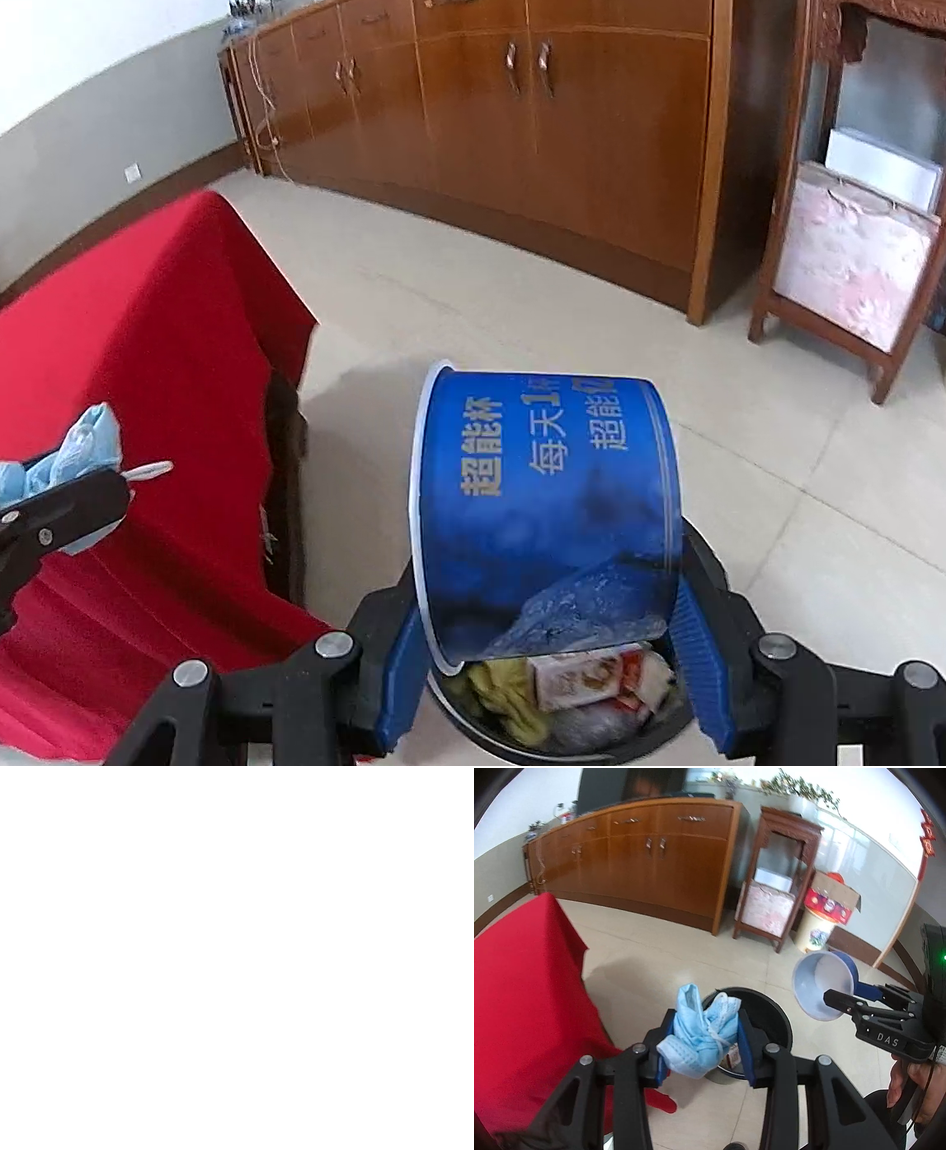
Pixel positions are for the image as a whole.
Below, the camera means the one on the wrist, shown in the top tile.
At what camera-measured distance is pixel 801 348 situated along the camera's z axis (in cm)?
83.4

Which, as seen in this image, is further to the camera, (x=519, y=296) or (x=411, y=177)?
(x=411, y=177)

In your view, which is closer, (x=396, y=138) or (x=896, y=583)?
(x=896, y=583)

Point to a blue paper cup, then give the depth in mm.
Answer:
(547,494), 94 mm

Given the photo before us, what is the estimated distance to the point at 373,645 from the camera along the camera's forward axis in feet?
0.26

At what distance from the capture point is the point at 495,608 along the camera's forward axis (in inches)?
3.63

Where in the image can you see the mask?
(74, 461)

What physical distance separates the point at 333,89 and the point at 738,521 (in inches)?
64.70

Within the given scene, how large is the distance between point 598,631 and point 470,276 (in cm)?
111.6

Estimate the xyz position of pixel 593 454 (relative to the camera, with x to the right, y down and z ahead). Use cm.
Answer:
(2.4, 1.4, 9.7)

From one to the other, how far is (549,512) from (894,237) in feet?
2.69

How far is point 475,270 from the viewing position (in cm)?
119.5

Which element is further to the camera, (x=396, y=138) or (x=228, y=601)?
(x=396, y=138)

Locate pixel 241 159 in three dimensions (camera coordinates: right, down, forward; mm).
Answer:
(-1431, -1344, 2608)

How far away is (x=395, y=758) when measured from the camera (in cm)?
45.5

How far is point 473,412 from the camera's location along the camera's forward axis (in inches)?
4.10

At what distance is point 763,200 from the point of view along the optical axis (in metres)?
0.88

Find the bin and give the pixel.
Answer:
(590,752)

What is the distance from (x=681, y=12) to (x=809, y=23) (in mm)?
201

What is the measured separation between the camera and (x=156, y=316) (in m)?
0.38
